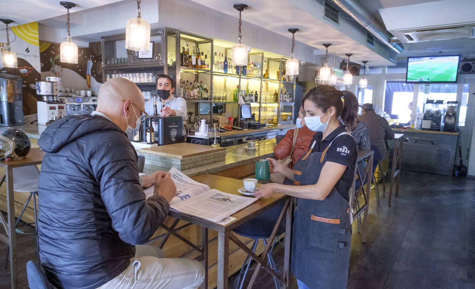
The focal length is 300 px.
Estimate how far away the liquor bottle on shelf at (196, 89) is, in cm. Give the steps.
Endpoints: (195, 80), (195, 99)
Physical size ≈ 34.8 cm
Size in pixels = 99 - 80 = 19 px
Distance from the camera = focal length * physical size / size in pixels = 300 * 34.8 / 19 = 549.5 cm
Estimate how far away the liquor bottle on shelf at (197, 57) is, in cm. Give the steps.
Endpoints: (198, 48), (196, 67)
Physical size ≈ 34.9 cm
Size in pixels = sqrt((198 - 196)^2 + (67 - 48)^2) = 19 px
Distance from the camera = focal length * physical size / size in pixels = 300 * 34.9 / 19 = 551.1 cm
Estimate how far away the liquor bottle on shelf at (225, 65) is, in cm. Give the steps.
Endpoints: (225, 56), (225, 73)
Physical size ≈ 34.5 cm
Size in pixels = 73 - 56 = 17 px
Distance from the camera = focal length * physical size / size in pixels = 300 * 34.5 / 17 = 608.8 cm
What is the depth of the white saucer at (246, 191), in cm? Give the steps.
Endpoints: (237, 189), (253, 193)
Physical size ≈ 9.7 cm
Size in pixels = sqrt((253 - 237)^2 + (193 - 189)^2) = 16 px
Distance from the camera = focal length * physical size / size in pixels = 300 * 9.7 / 16 = 181.9 cm
